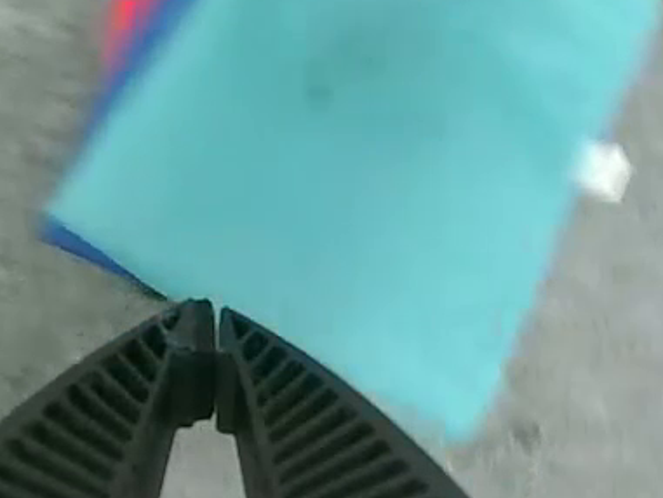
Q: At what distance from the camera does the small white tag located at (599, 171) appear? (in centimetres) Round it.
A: 26 centimeters.
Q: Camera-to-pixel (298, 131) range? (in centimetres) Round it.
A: 24 centimeters.
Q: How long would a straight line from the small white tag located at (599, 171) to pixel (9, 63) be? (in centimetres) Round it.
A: 20 centimeters.
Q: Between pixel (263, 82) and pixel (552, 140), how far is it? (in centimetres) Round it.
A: 9 centimeters.
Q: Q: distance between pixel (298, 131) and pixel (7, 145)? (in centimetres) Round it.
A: 11 centimeters.
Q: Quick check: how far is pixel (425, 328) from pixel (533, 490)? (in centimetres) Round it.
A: 16 centimeters.
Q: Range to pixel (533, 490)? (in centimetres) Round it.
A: 37 centimeters.
